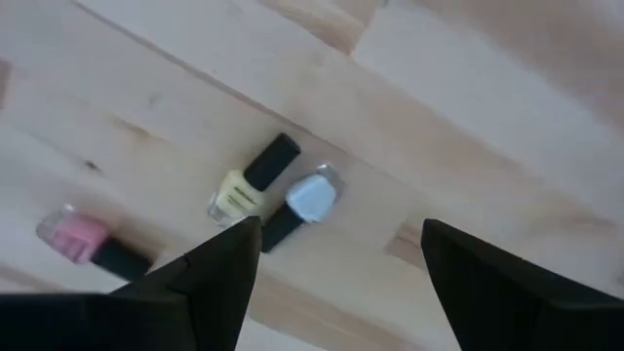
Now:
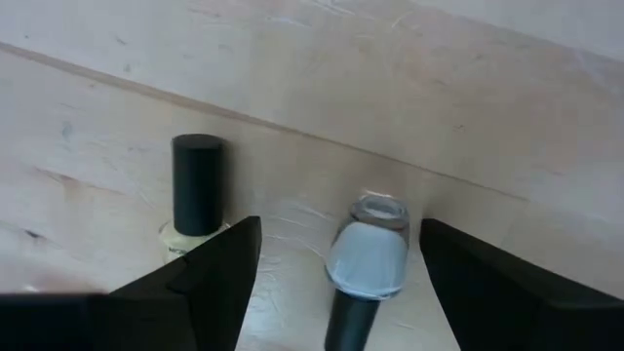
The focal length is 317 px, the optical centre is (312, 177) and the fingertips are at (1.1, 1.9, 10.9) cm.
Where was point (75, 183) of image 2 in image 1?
[145, 135]
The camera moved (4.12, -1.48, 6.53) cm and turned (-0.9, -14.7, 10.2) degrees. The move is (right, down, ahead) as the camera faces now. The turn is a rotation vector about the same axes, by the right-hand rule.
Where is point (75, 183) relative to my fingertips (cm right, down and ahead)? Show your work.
Same point in image 1: (145, 135)
Lens distortion: small
Without the rotation = (145, 135) rotated by (0.9, 14.7, -10.2) degrees = (233, 155)
Shift in x = 233 - 75 = 158 px
Pixels from centre = 233 - 312 = -79 px
Depth = (focal length * move right - pixels from centre * move ahead) / shift = (317 * 4.12 - (-79) * 6.53) / 158 = (1306.04 - (-515.87)) / 158 = 1821.91 / 158 = 11.5 cm
Right of the camera = (x - centre x) * depth / focal length = (75 - 312) * 11.5 / 317 = -8.6 cm
Down from the camera = (y - centre y) * depth / focal length = (183 - 177) * 11.5 / 317 = 0.2 cm
From the fingertips = (right, down, depth) - fingertips = (-8.6, 0.2, 11.5) - (1.1, 1.9, 10.9) = (-9.7, -1.7, 0.6) cm
Between the fingers? no
